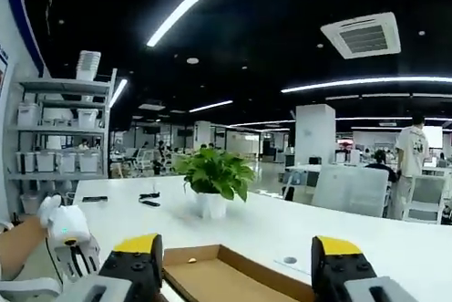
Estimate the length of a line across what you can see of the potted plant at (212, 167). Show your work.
True size ≈ 24.6 cm
Endpoints: (201, 149), (231, 199)
Apparent size = sqrt((231 - 201)^2 + (199 - 149)^2) = 58 px
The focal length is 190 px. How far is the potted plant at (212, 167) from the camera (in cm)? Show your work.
Distance from the camera = focal length * true size / apparent size = 190 * 24.6 / 58 = 80.6 cm
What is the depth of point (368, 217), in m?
0.755
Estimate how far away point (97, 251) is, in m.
0.239
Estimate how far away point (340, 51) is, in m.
2.116
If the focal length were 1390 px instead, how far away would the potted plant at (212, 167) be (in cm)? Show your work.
Distance from the camera = focal length * true size / apparent size = 1390 * 24.6 / 58 = 589.6 cm
